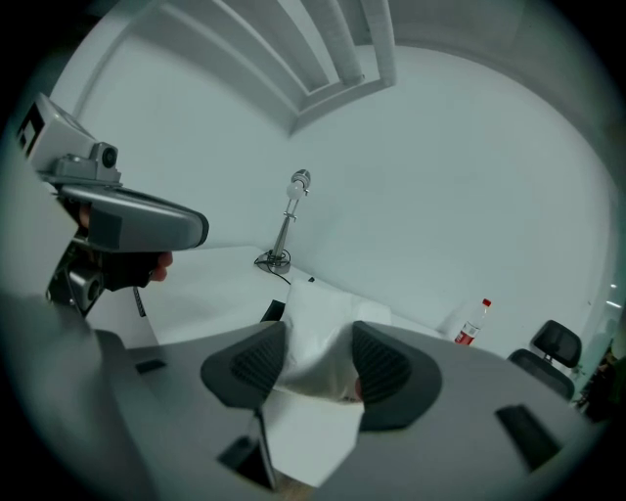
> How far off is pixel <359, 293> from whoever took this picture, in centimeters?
62.8 cm from the camera.
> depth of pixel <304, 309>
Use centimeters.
About 11.5 cm.
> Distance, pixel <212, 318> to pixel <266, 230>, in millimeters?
It comes to 612 mm.
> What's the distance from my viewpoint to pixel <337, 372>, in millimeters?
98 mm, roughly.
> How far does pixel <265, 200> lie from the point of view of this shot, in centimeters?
Approximately 78.1 cm.
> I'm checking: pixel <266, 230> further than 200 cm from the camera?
no
